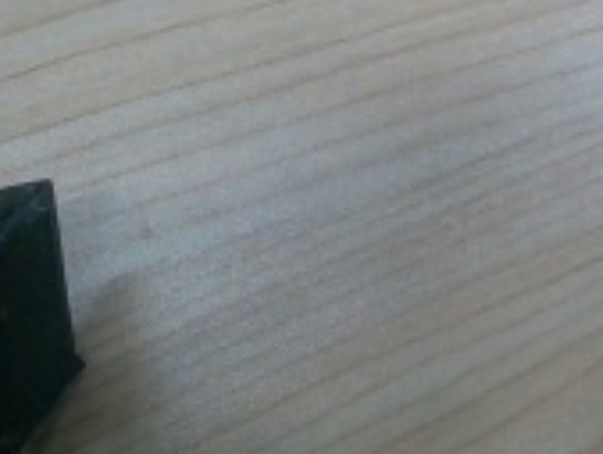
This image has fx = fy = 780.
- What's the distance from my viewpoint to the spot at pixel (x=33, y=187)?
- about 85 millimetres
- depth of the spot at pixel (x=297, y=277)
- about 101 millimetres
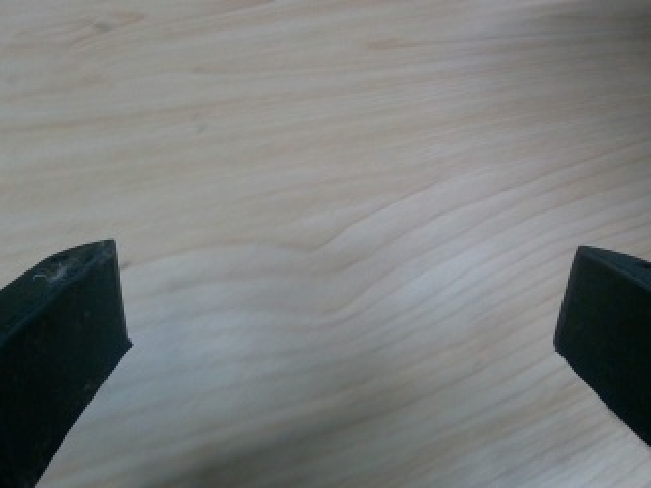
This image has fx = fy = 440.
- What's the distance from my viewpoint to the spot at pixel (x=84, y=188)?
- about 164 millimetres
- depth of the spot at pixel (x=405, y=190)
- about 181 millimetres
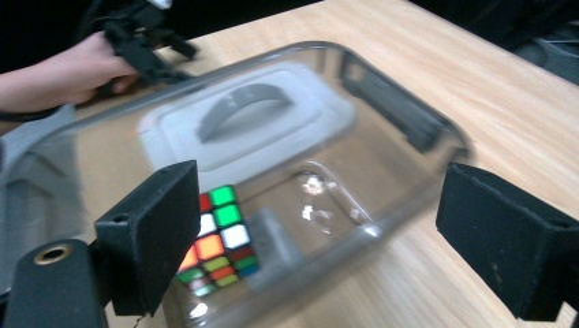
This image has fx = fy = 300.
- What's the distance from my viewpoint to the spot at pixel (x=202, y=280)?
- about 217 millimetres
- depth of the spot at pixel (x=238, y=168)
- about 325 millimetres
